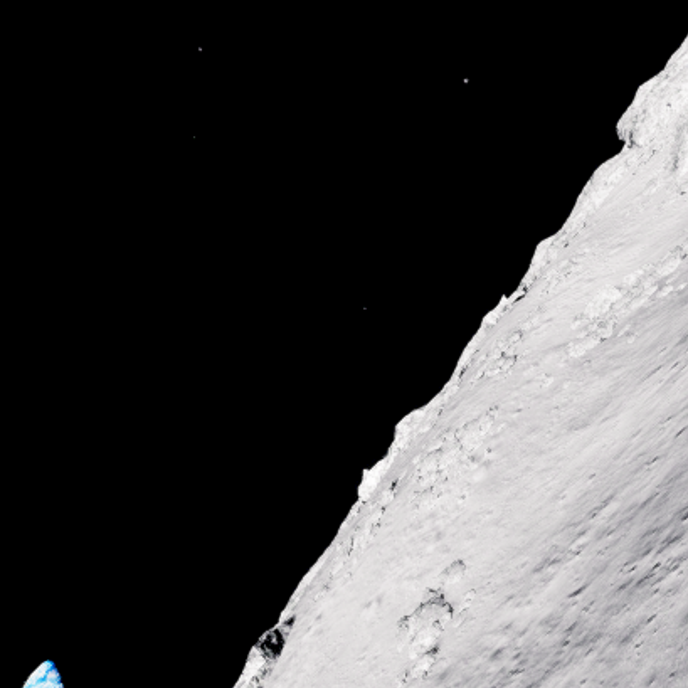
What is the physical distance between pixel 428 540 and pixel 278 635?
17626 mm

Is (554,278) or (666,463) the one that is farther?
(554,278)

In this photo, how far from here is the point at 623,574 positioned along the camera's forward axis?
1361cm

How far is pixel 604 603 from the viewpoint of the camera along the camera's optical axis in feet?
44.4

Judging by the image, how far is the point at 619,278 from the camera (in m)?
35.3

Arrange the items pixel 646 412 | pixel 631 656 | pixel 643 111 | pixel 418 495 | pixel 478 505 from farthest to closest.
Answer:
pixel 643 111
pixel 418 495
pixel 478 505
pixel 646 412
pixel 631 656

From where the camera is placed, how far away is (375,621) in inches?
1125

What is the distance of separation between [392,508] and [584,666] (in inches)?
1022

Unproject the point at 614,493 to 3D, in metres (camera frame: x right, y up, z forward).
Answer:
(9.15, -4.95, 17.58)

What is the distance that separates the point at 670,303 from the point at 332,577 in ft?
96.7

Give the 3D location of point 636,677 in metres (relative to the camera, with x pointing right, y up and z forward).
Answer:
(5.78, -6.45, 10.53)

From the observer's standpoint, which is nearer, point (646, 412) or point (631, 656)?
point (631, 656)

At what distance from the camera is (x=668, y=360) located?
841 inches

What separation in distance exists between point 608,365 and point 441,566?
1289 cm

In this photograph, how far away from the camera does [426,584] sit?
26.5 m

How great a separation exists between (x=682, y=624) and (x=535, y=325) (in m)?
32.8

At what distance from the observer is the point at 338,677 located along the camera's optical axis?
27.9 meters

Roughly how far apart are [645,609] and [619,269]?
30335mm

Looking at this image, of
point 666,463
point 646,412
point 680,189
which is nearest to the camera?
point 666,463

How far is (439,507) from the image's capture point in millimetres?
31280

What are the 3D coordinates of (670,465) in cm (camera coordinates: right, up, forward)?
(970, -354, 1525)

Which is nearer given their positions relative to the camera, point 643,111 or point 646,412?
point 646,412

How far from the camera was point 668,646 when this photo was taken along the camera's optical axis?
10.2 m
